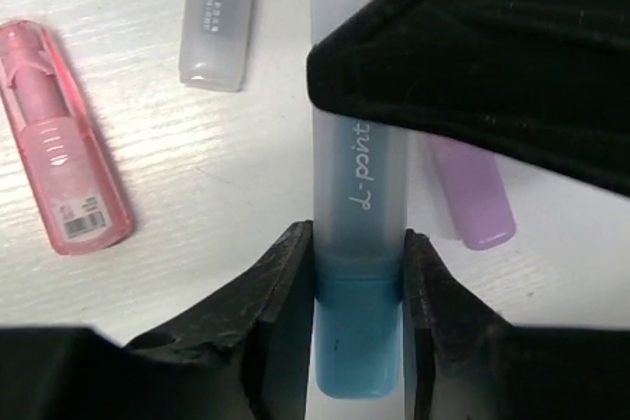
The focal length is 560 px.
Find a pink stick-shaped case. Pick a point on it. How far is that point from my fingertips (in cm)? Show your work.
Where the fingertips would meet: at (359, 243), depth ≈ 14.9 cm
Pink stick-shaped case: at (86, 214), depth ≈ 19.3 cm
Forward = object depth - fingertip depth = 19.3 - 14.9 = 4.4 cm
Right of the fingertips ≈ -9.8 cm
Down from the fingertips ≈ -0.5 cm
Total distance = sqrt(forward^2 + right^2 + down^2) = sqrt(4.4^2 + (-9.8)^2 + (-0.5)^2) = 10.8 cm
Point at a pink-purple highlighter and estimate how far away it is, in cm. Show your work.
Position in the image: (471, 179)
Opposite edges: (446, 196), (501, 178)
Size in the image = sqrt((501 - 446)^2 + (196 - 178)^2) = 58 px
Actual size ≈ 2.5 cm
Distance = focal length * actual size / size in the image = 560 * 2.5 / 58 = 24.1 cm
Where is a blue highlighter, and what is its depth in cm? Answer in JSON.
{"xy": [358, 154], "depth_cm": 12.6}
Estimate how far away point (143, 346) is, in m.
0.071
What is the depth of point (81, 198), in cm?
19.3
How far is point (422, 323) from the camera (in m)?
0.084
